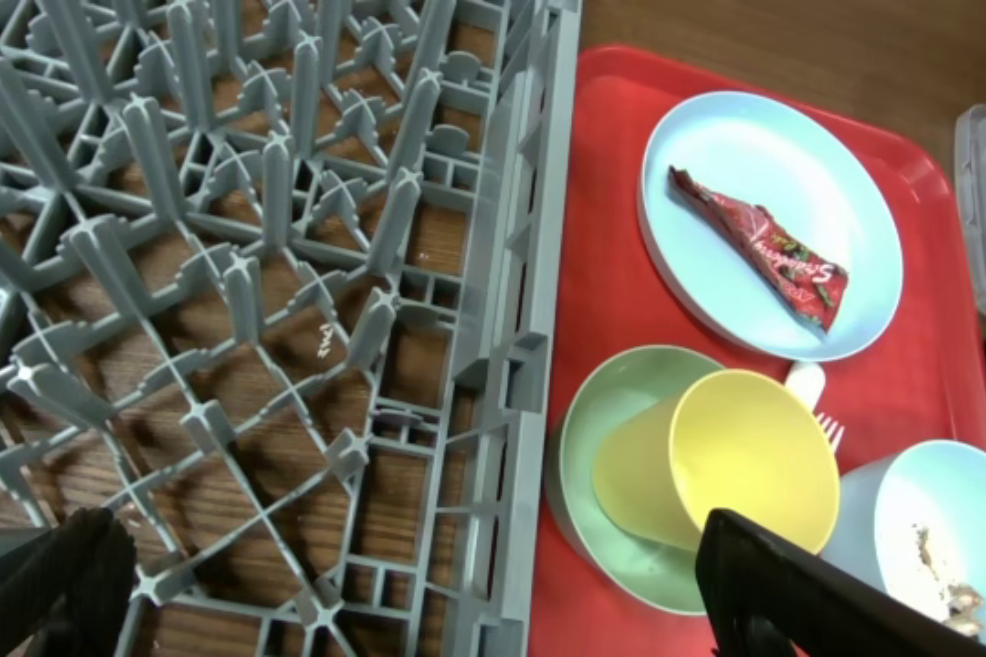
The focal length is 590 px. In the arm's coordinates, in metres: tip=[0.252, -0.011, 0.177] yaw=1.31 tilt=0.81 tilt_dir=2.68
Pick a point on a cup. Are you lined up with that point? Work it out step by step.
Cup: at (725, 448)
Spot straight below the gripper: (326, 537)
Gap right in the picture ≈ 0.178 m
Gap up in the picture ≈ 0.040 m
Picture right, in the arm's axes = (cos(yaw), sin(yaw)) = (cos(1.31), sin(1.31)) = (0.258, 0.966)
Picture up, in the arm's axes = (-sin(yaw), cos(yaw)) = (-0.966, 0.258)
Move = gap right × picture right + gap up × picture up = 0.178 × (0.258, 0.966) + 0.040 × (-0.966, 0.258) = (0.007, 0.182) m
New position = tip + move = (0.252, -0.011) + (0.007, 0.182) = (0.259, 0.171) m
Distance to move = √(0.007² + 0.182²) = 0.182 m
Lined up (within 0.02 m)? 0.182 ≥ 0.02, so no
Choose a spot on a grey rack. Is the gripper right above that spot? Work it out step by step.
Grey rack: at (6, 103)
Spot straight below the gripper: (326, 537)
Gap right in the picture ≈ -0.134 m
Gap up in the picture ≈ 0.155 m
Picture right, in the arm's axes = (cos(yaw), sin(yaw)) = (cos(1.31), sin(1.31)) = (0.258, 0.966)
Picture up, in the arm's axes = (-sin(yaw), cos(yaw)) = (-0.966, 0.258)
Move = gap right × picture right + gap up × picture up = -0.134 × (0.258, 0.966) + 0.155 × (-0.966, 0.258) = (-0.184, -0.089) m
New position = tip + move = (0.252, -0.011) + (-0.184, -0.089) = (0.068, -0.100) m
Distance to move = √((-0.184)² + (-0.089)²) = 0.204 m
Lined up (within 0.02 m)? 0.204 ≥ 0.02, so no
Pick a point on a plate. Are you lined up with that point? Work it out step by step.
Plate: at (753, 148)
Spot straight below the gripper: (326, 537)
Gap right in the picture ≈ 0.271 m
Gap up in the picture ≈ 0.248 m
Picture right, in the arm's axes = (cos(yaw), sin(yaw)) = (cos(1.31), sin(1.31)) = (0.258, 0.966)
Picture up, in the arm's axes = (-sin(yaw), cos(yaw)) = (-0.966, 0.258)
Move = gap right × picture right + gap up × picture up = 0.271 × (0.258, 0.966) + 0.248 × (-0.966, 0.258) = (-0.170, 0.326) m
New position = tip + move = (0.252, -0.011) + (-0.170, 0.326) = (0.082, 0.315) m
Distance to move = √((-0.170)² + 0.326²) = 0.368 m
Lined up (within 0.02 m)? 0.368 ≥ 0.02, so no
